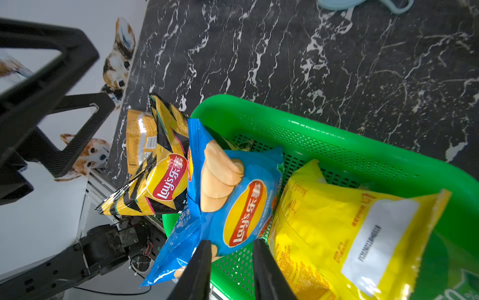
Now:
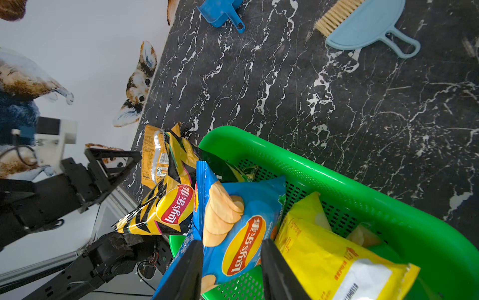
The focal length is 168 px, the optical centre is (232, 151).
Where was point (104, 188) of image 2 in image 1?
moved
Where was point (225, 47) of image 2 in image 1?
[210, 18]
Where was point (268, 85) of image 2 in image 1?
[259, 54]
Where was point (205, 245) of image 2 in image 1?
[204, 211]
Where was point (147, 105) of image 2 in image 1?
[127, 89]
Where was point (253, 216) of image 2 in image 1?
[254, 180]
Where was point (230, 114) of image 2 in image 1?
[220, 89]
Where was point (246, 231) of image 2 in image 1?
[247, 196]
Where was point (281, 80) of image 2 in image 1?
[273, 48]
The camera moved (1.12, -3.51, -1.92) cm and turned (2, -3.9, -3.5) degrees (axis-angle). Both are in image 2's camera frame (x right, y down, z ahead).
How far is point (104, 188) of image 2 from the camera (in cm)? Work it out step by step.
Same point in image 1: it moved, so can't triangulate
Estimated depth: about 24.5 cm
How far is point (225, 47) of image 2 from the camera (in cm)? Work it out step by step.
Same point in image 1: (210, 18)
Lens distortion: small, but non-square pixels can throw off triangulation
Estimated depth: about 43.4 cm
